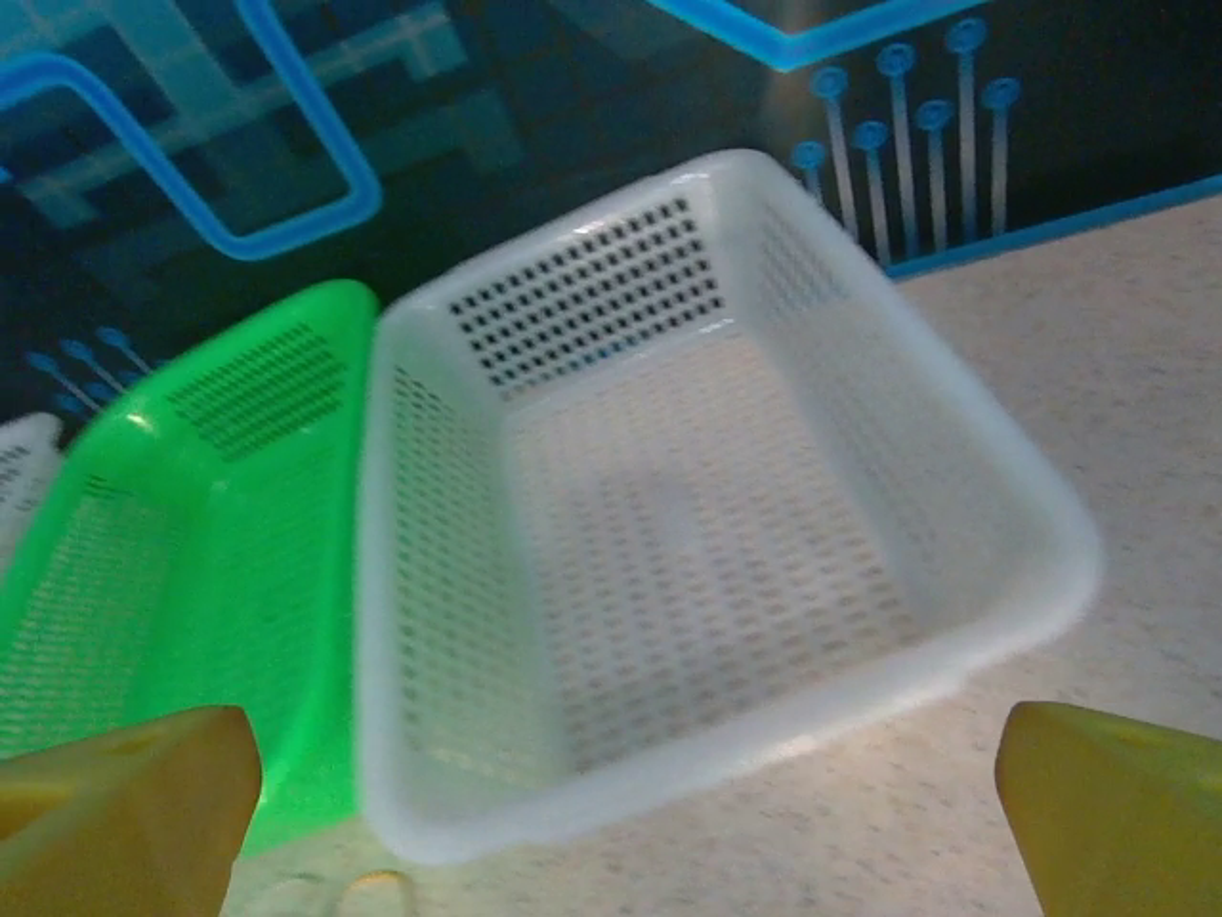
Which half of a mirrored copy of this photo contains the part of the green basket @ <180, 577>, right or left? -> Right
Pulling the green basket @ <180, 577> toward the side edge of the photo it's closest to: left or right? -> Left
